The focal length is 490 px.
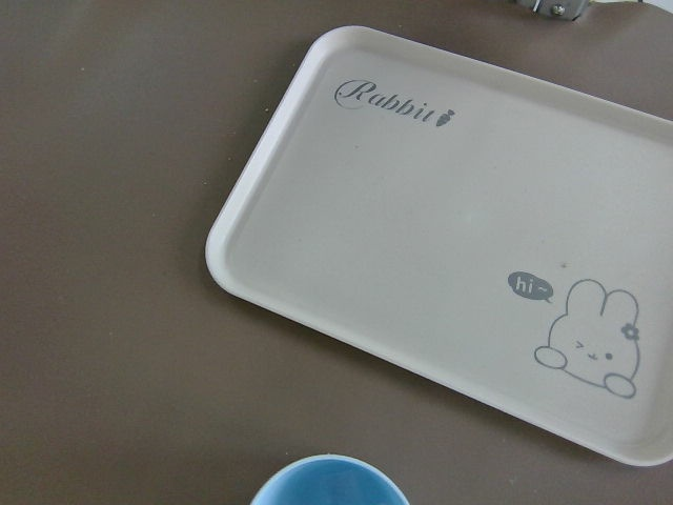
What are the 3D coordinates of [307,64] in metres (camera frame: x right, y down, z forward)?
(-0.022, -0.138, 0.361)

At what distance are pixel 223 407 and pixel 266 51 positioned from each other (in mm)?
266

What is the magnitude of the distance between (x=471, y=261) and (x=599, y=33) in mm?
207

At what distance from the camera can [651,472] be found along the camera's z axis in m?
0.272

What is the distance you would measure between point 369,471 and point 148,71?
33.4 centimetres

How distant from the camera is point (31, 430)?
30.0cm

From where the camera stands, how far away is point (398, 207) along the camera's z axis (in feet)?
1.086

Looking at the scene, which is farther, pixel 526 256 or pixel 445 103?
pixel 445 103

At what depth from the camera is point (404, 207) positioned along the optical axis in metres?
0.331

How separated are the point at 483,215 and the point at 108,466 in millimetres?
282

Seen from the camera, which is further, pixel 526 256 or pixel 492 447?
pixel 526 256

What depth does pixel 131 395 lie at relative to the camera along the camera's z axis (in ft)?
0.996

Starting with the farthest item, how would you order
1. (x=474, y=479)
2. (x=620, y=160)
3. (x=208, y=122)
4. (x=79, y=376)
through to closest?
1. (x=208, y=122)
2. (x=620, y=160)
3. (x=79, y=376)
4. (x=474, y=479)

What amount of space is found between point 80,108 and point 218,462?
11.04 inches

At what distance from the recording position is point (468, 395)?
286 mm

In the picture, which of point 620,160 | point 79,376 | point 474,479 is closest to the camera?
point 474,479

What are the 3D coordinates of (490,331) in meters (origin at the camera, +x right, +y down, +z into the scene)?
(0.095, 0.050, 0.301)

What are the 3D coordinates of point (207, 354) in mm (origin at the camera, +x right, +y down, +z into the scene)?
(-82, 65, 309)

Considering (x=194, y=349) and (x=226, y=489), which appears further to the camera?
(x=194, y=349)

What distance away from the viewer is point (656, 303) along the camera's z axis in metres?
0.299

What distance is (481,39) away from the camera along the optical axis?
1.212ft

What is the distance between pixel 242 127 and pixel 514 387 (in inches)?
10.08

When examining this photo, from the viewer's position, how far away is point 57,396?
12.06 inches
